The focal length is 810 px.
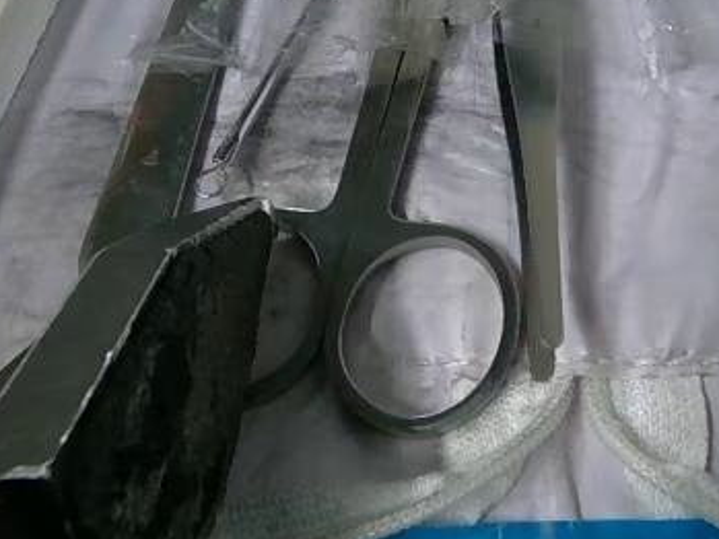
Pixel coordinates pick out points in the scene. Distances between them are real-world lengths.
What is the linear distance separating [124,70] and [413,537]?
73mm

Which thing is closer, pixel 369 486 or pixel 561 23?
pixel 369 486

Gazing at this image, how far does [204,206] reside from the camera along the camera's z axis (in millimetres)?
103

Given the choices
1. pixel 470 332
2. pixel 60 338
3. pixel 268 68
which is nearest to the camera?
pixel 60 338

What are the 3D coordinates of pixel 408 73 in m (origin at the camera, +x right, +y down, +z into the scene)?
(0.007, -0.026, 0.107)

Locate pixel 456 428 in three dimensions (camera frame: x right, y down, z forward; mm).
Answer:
(10, 16, 86)

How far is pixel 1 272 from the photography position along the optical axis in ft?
0.329

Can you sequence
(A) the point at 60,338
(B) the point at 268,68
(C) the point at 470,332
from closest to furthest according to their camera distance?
1. (A) the point at 60,338
2. (C) the point at 470,332
3. (B) the point at 268,68

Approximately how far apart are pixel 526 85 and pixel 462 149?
1.3cm

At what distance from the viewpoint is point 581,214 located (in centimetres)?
9.3

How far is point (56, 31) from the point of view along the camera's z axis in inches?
4.69

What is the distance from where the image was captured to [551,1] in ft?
0.352

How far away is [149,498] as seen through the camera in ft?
0.233

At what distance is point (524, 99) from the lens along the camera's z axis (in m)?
0.101

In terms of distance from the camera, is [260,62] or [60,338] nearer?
[60,338]

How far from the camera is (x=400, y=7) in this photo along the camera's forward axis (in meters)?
0.112

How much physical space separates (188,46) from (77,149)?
0.068 ft

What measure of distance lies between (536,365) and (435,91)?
3.9 cm

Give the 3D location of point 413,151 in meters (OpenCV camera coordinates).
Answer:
(0.007, -0.015, 0.102)

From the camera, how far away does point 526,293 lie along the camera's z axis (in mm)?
91

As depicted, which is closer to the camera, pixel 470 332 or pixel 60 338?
pixel 60 338

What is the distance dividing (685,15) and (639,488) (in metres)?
0.063
